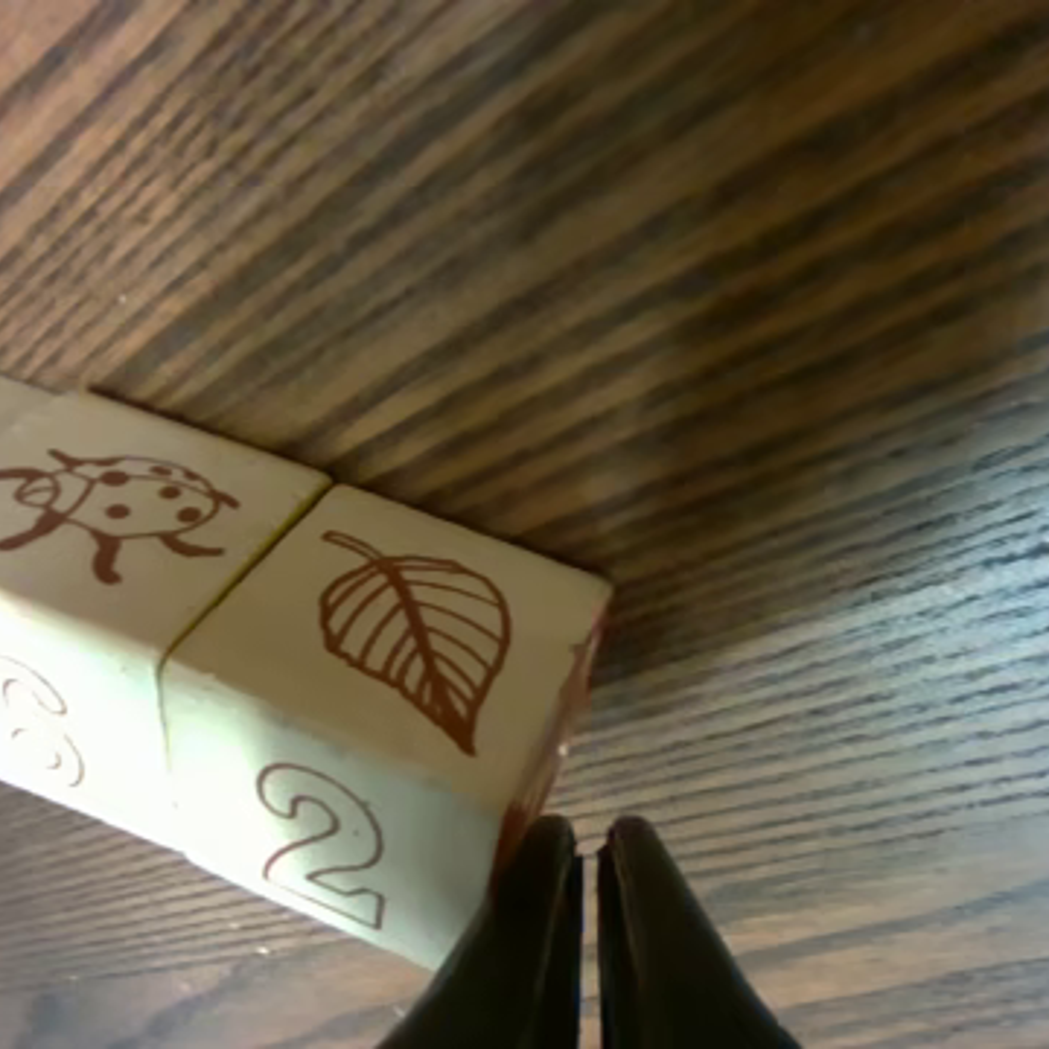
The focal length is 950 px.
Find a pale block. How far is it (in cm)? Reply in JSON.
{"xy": [374, 683], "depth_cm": 8.0}
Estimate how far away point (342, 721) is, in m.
0.077
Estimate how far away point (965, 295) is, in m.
0.071
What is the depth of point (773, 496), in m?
0.085
